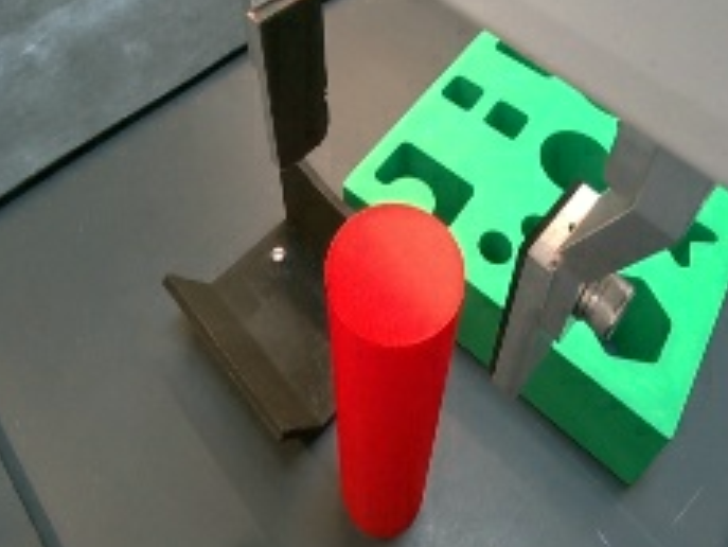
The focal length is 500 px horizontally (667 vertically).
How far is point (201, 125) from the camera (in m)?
0.439
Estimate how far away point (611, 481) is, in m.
0.301
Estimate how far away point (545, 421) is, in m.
0.317
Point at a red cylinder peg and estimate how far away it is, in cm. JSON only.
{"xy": [389, 367], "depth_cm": 17.2}
